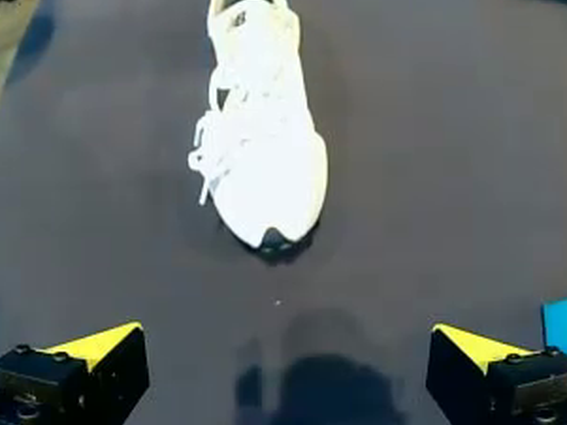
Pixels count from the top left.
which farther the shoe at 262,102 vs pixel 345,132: Pixel 345,132.
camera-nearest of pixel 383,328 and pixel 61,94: Pixel 383,328.
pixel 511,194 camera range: 341 millimetres.
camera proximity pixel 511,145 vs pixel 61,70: Pixel 511,145.
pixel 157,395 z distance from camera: 318 millimetres.
